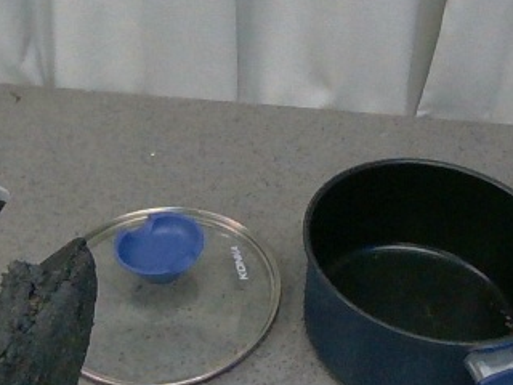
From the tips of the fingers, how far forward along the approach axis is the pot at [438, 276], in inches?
11.9 in
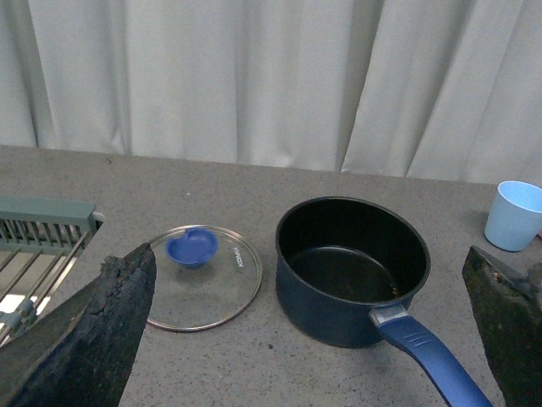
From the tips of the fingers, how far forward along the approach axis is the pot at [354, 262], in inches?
12.2 in
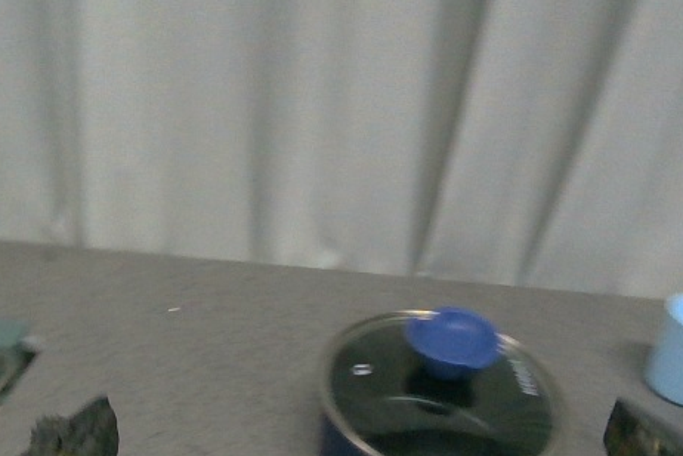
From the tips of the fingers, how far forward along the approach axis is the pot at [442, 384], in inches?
10.2 in
